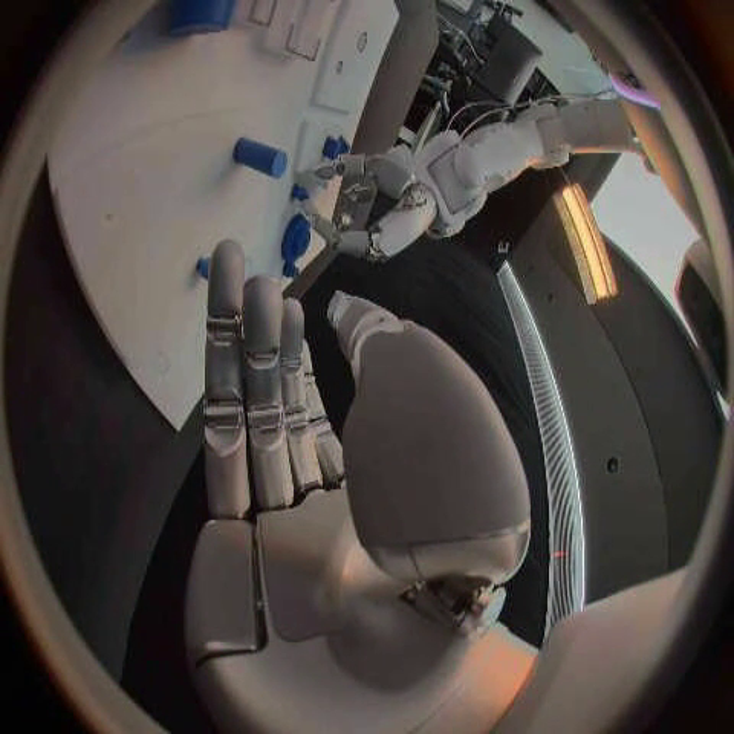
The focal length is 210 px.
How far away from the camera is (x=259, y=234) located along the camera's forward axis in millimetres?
187

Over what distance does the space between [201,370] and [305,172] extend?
0.734 ft

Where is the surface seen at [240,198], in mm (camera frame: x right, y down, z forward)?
(-99, -111, 130)

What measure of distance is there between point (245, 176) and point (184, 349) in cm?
12.9

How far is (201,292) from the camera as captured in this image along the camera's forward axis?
5.41 inches

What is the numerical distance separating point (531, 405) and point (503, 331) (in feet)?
2.56

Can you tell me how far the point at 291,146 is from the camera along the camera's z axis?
15.6 cm

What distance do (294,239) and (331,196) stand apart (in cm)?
13.2

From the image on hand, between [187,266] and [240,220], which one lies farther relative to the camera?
[240,220]

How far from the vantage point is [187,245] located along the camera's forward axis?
0.330 feet

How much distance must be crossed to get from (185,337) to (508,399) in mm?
1905

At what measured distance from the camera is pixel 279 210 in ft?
0.66

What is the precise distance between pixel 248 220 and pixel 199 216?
0.06m

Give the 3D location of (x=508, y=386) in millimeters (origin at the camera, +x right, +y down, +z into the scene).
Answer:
(1292, 137, 1530)

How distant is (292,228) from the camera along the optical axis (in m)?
0.24

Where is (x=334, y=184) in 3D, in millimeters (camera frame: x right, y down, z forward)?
(-48, -257, 307)

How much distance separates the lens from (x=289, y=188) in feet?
0.65

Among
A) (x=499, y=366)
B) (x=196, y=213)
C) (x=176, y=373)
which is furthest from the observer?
(x=499, y=366)

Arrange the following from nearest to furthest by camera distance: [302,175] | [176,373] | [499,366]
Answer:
[176,373], [302,175], [499,366]

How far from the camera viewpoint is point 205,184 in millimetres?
90

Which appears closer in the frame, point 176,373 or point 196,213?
point 196,213

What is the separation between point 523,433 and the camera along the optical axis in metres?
1.32

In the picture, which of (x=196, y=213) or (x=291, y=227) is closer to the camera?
(x=196, y=213)
